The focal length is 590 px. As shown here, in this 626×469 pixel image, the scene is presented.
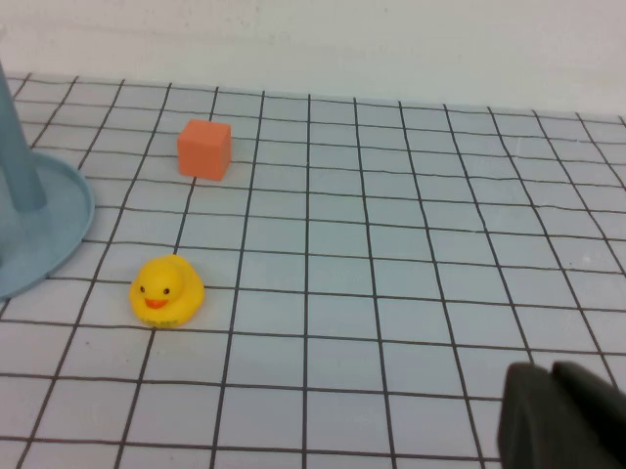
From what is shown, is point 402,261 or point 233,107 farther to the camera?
point 233,107

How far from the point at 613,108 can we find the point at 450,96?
18.5 cm

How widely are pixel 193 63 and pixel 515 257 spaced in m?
0.38

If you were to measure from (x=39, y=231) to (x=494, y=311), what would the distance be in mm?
334

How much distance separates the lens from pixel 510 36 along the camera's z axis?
0.61 metres

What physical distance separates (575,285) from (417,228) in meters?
0.13

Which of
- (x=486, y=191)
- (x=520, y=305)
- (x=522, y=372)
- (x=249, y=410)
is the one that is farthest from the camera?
(x=486, y=191)

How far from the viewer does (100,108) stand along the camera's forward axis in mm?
584

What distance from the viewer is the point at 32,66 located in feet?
2.05

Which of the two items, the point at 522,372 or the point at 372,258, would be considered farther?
the point at 372,258

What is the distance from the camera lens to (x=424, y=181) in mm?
539

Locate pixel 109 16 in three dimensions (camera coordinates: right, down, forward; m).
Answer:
(-0.194, -0.224, 0.592)

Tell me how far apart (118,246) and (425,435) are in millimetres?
251

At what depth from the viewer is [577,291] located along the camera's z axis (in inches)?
17.48

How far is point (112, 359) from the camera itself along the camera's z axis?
360 millimetres

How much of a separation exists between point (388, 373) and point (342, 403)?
0.125ft

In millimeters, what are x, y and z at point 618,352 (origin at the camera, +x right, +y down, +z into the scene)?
(212, 76, 402)

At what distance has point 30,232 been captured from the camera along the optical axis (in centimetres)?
43.5

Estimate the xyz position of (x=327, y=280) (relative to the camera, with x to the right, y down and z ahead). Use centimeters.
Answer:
(1.6, 2.9, 42.9)

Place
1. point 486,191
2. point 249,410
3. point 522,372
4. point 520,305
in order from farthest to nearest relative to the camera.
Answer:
point 486,191 → point 520,305 → point 249,410 → point 522,372

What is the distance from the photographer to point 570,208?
52.6 centimetres

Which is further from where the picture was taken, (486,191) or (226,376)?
(486,191)

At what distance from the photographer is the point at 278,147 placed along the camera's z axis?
0.56 metres
